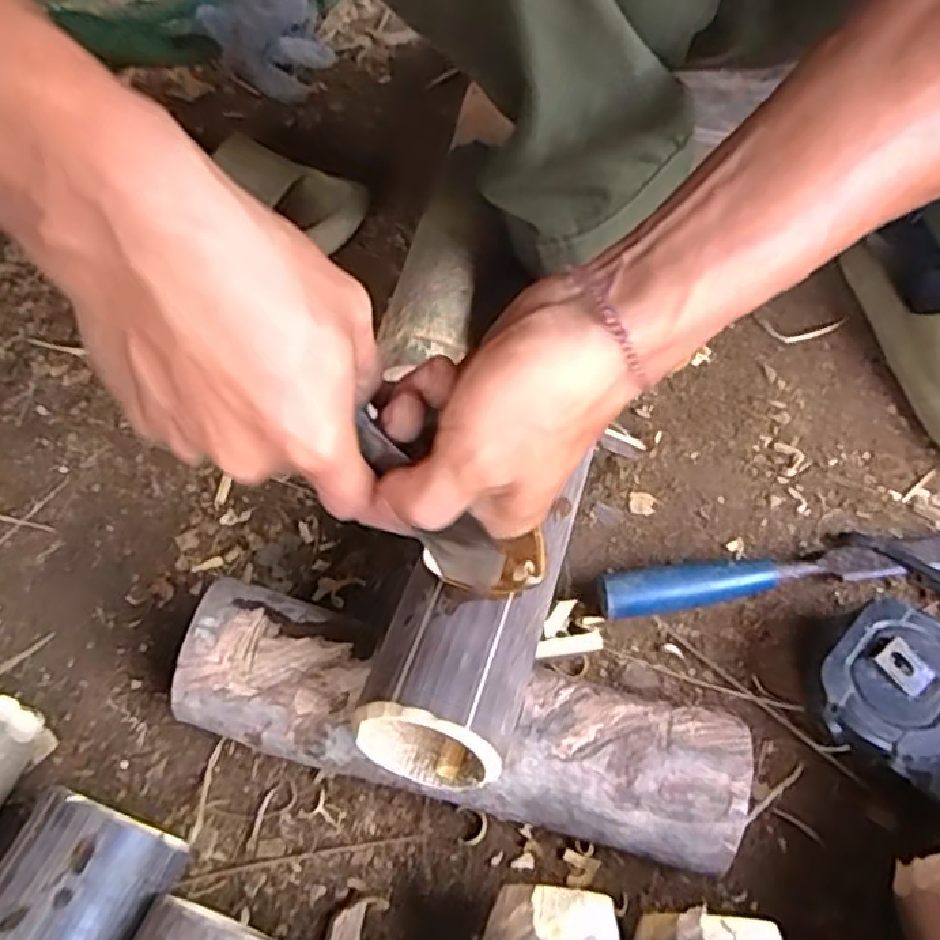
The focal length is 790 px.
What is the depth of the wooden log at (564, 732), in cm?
38.6
